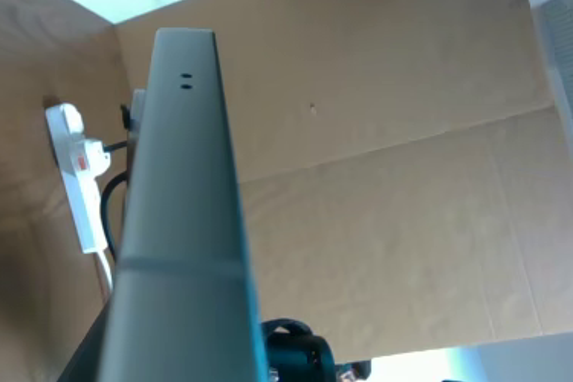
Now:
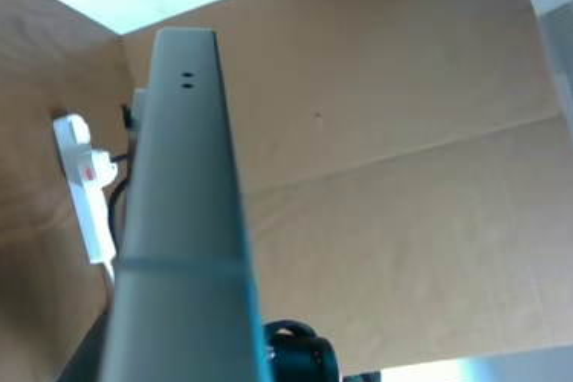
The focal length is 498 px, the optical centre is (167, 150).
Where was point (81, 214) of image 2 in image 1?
[74, 204]
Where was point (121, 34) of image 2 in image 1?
[115, 23]
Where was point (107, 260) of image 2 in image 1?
[101, 250]
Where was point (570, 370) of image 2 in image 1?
[557, 358]
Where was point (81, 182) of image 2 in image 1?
[74, 172]
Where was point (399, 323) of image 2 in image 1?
[391, 312]
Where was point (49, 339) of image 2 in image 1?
[42, 329]
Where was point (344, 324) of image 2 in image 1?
[337, 314]
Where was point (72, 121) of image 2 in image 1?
[65, 110]
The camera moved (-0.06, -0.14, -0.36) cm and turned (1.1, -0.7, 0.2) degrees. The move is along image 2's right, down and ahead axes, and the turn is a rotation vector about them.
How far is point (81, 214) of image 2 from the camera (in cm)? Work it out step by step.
In image 1: (74, 204)
Lens distortion: small
Corrected for the turn = (74, 204) rotated by (-1.1, 0.7, -0.2) degrees = (80, 214)
Parallax in x = 80 - 81 = -1 px, too small to triangulate
Estimated depth: about 67.3 cm
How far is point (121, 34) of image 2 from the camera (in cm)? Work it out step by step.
In image 1: (115, 23)
Lens distortion: small
Corrected for the turn = (115, 23) rotated by (-1.1, 0.7, -0.2) degrees = (121, 33)
Parallax in y = 33 - 34 = -1 px, too small to triangulate
Estimated depth: about 111.4 cm
